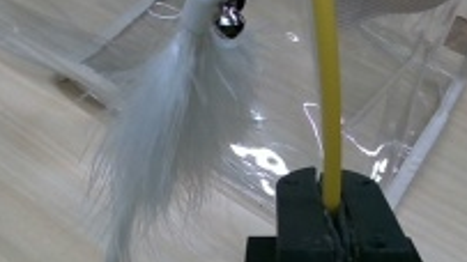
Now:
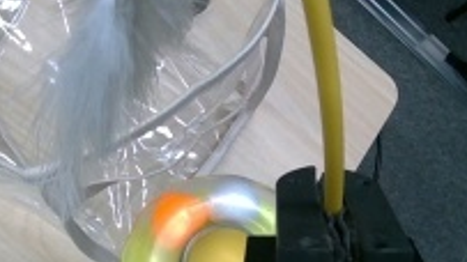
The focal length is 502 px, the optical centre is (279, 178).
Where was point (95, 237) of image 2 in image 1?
hidden
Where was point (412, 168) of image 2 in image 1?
out of view
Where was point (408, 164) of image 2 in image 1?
out of view
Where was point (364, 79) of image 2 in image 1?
out of view
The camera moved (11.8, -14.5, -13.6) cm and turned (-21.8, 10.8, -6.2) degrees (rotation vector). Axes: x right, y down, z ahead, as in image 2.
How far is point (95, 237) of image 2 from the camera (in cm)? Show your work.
Match in image 1: hidden, so can't triangulate
Estimated depth ≈ 43.3 cm
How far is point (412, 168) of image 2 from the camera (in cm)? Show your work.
Match in image 1: out of view, so can't triangulate
Estimated depth ≈ 129.0 cm
